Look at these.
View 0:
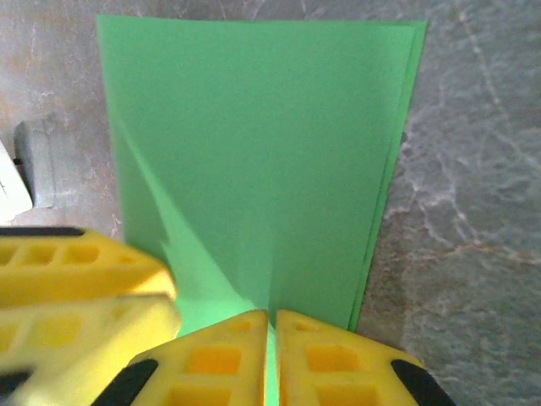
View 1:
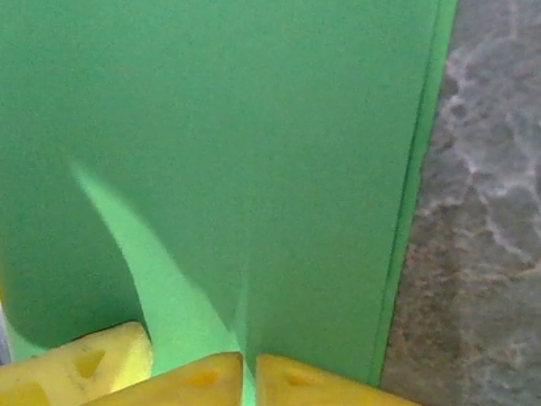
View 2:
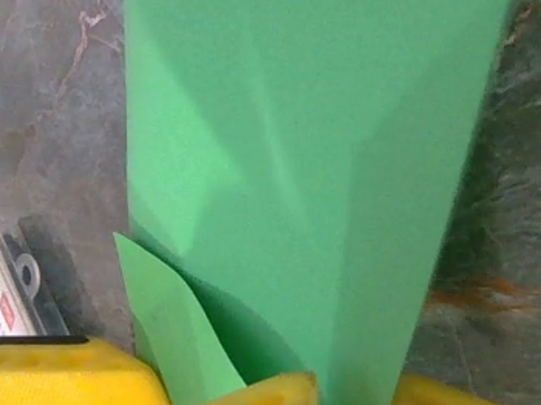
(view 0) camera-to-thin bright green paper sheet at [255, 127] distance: 79 millimeters
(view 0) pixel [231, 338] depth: 73 millimeters
